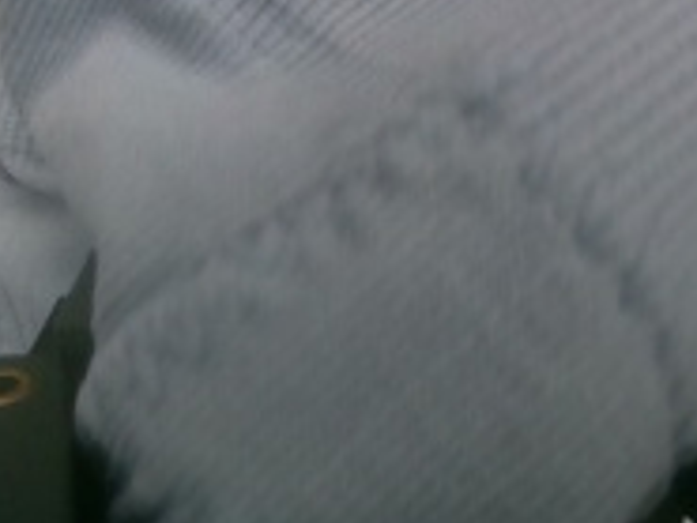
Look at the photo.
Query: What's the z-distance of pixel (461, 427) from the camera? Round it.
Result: 6 cm
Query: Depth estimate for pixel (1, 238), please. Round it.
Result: 12 cm
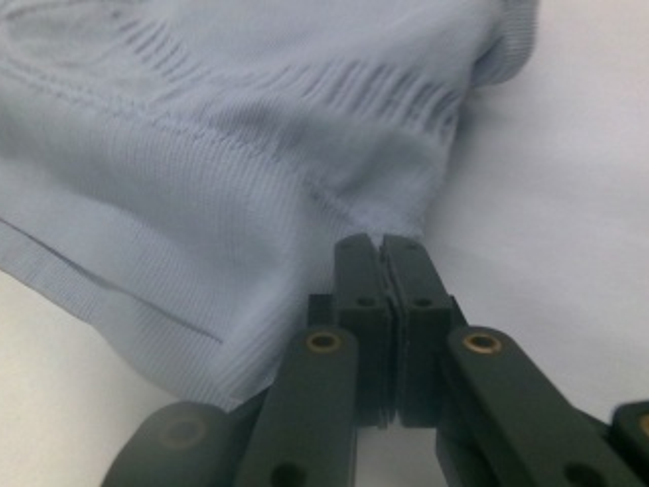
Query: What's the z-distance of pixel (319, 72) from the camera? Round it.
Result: 10 cm
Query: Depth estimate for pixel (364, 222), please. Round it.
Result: 10 cm
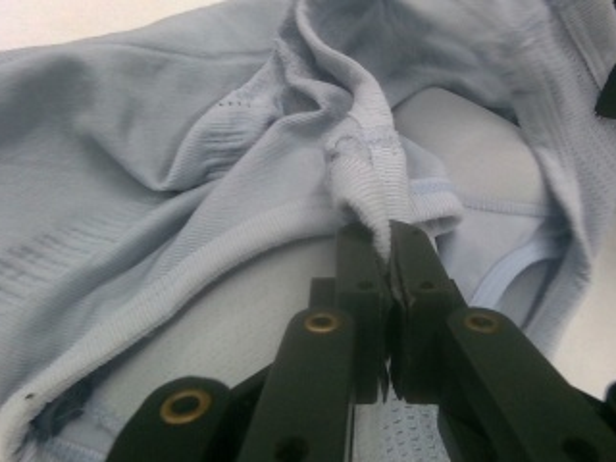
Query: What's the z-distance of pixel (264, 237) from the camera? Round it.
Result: 14 cm
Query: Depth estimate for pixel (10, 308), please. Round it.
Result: 12 cm
